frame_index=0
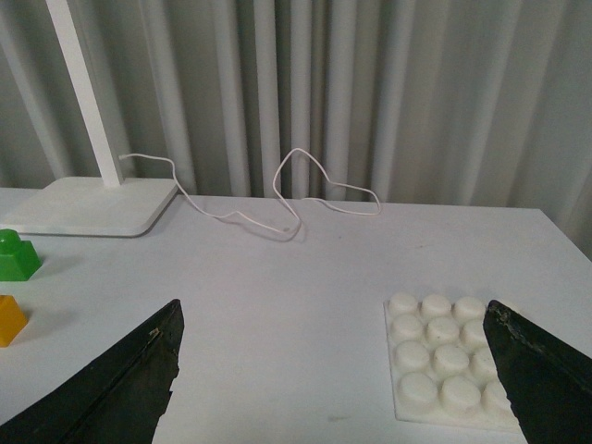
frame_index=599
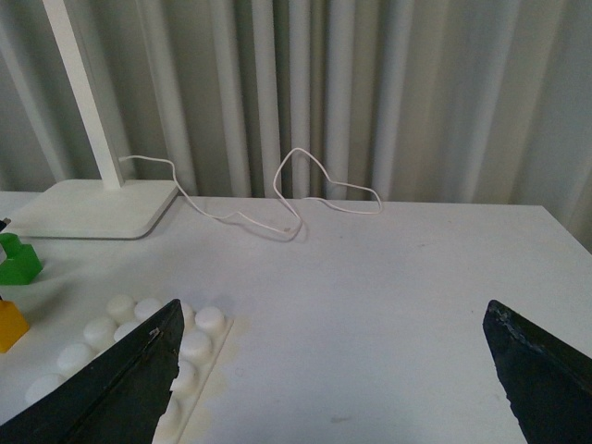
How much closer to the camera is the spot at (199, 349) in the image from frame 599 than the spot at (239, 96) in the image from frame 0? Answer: 24.1 cm
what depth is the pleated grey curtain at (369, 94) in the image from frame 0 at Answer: 55.3 cm
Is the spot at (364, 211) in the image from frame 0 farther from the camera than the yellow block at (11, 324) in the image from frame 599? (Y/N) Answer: Y
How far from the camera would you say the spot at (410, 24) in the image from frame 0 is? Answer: 47.8 cm
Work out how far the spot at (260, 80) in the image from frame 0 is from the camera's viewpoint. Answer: 52.9 cm
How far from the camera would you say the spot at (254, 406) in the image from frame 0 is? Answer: 29.4 cm
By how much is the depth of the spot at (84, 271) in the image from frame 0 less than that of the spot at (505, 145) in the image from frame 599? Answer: 12.6 cm
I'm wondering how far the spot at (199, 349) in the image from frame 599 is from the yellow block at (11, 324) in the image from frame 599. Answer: 19.3 cm
